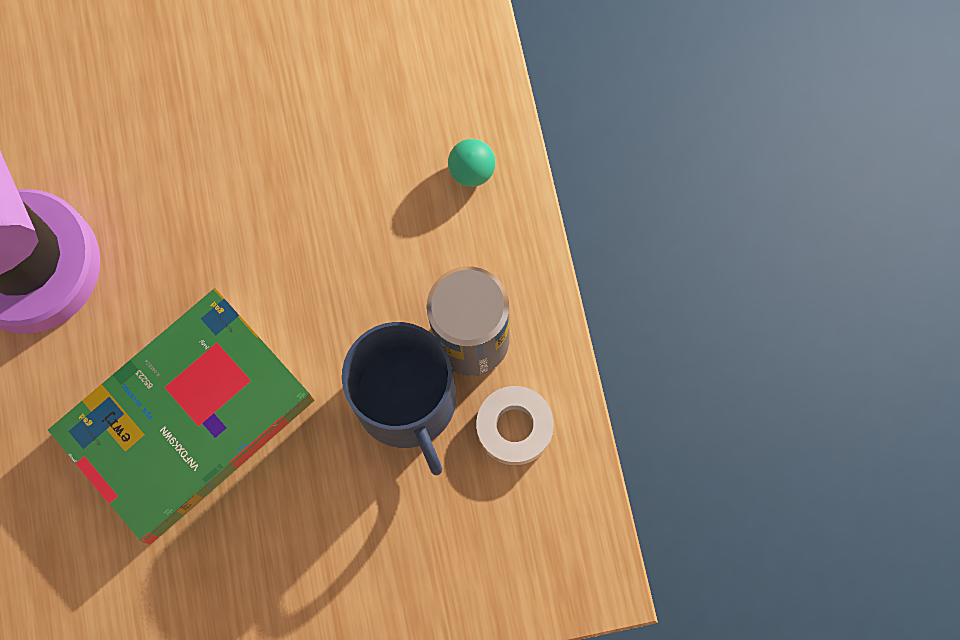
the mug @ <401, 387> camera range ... 1.211m
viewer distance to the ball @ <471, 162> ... 1.221m
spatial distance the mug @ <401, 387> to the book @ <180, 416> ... 0.190m
